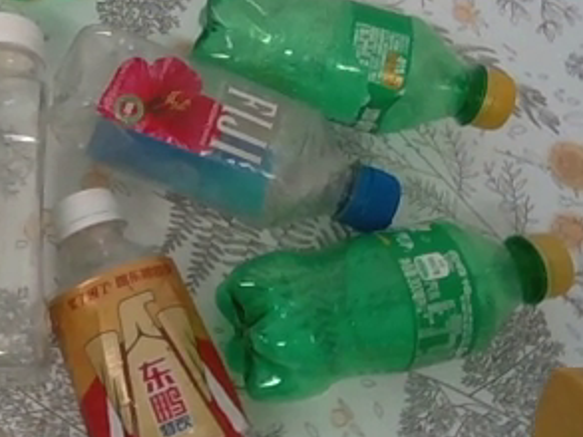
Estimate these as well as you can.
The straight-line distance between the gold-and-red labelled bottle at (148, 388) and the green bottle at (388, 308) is 10.3 centimeters.
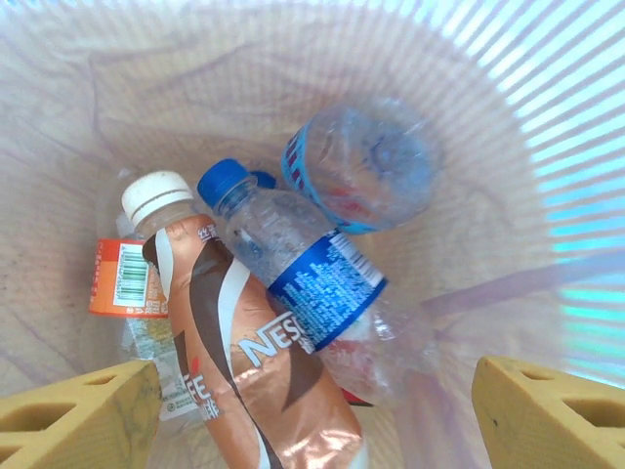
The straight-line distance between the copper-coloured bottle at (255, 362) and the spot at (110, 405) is 8.6 centimeters.
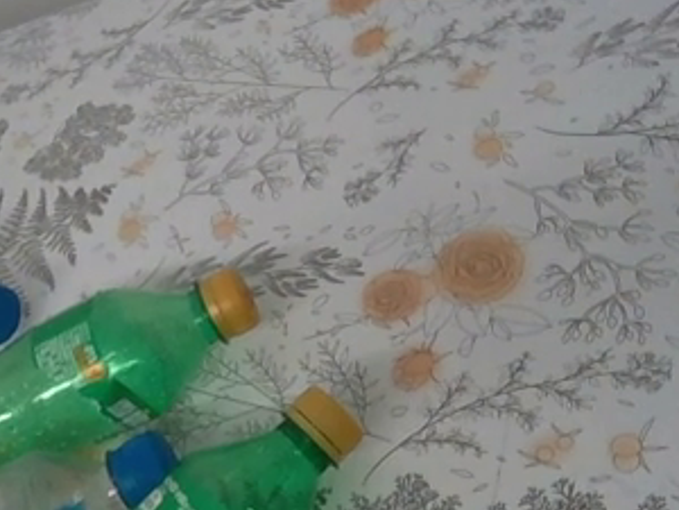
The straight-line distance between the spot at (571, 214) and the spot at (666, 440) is 11.2 centimeters.
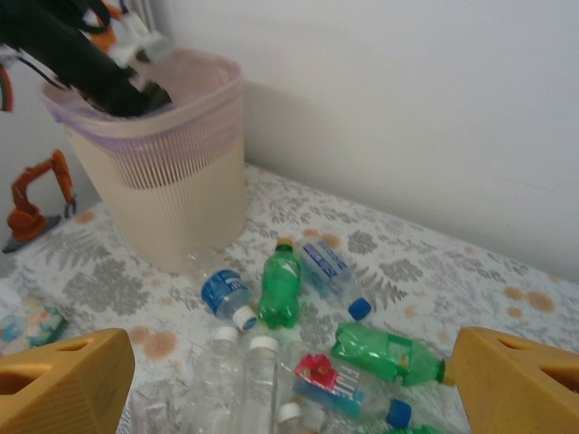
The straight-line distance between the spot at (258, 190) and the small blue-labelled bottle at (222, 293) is 32.9 centimeters.
